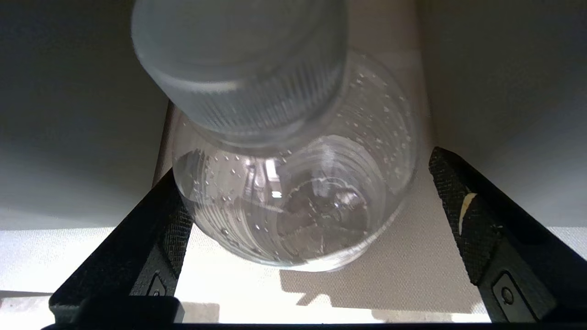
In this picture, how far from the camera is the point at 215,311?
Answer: approx. 19.5 cm
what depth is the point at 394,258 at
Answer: approx. 18.9 cm
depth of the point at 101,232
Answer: approx. 22.6 cm
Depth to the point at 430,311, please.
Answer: approx. 17.5 cm
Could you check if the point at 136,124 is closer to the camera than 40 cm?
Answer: yes
